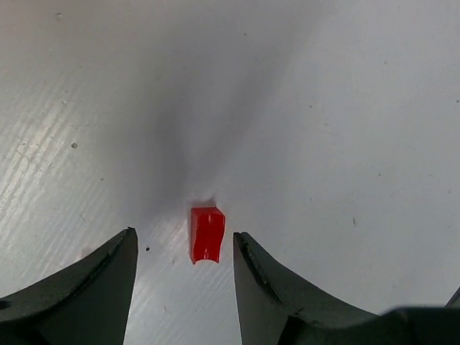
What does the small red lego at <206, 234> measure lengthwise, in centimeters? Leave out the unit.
3.0
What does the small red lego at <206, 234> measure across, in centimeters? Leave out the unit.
1.8
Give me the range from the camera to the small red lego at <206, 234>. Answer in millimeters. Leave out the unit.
211
